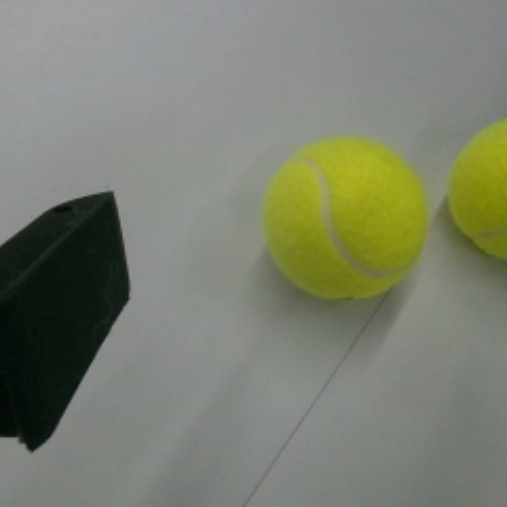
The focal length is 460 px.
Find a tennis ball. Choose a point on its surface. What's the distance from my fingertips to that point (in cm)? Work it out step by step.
Where the fingertips would meet: at (320, 233), depth ≈ 10.8 cm
Tennis ball: at (345, 203), depth ≈ 16.0 cm
Ahead = object depth − fingertip depth = 16.0 − 10.8 = 5.2 cm
Right of the fingertips ≈ 1.1 cm
Down from the fingertips ≈ -1.3 cm
Total distance = √(ahead² + right² + down²) = √(5.2² + 1.1² + (-1.3)²) = 5.5 cm
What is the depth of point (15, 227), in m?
0.200
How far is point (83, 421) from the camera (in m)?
0.169
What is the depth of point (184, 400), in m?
0.179
